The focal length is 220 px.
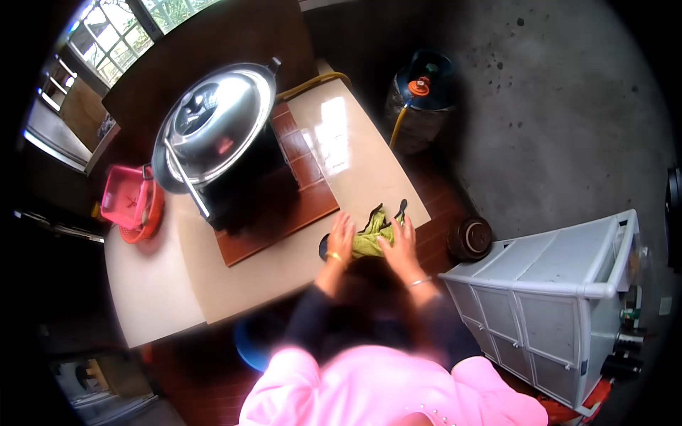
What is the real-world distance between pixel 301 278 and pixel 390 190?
1.203 feet

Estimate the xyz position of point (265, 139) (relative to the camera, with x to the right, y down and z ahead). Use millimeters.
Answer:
(-243, -220, 557)

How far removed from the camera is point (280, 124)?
68.5 centimetres

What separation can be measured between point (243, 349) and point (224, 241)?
2.036 feet

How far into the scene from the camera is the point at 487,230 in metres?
0.97

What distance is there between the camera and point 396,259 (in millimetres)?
453

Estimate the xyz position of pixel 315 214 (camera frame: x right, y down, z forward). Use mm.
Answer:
(-100, -9, 609)

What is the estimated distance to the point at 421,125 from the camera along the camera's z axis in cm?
93.0

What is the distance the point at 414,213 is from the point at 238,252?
537 mm

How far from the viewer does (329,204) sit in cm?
61.2

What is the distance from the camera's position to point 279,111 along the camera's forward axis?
0.69 metres

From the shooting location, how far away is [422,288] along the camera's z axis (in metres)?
0.41

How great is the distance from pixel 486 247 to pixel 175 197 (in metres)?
1.41

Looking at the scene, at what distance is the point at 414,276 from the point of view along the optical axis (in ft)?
1.39

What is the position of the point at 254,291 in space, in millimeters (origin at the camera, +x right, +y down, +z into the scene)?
(-297, 230, 603)

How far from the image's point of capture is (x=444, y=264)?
121.0 cm

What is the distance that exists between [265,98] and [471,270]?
107.7 centimetres

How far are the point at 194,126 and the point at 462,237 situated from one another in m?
1.17
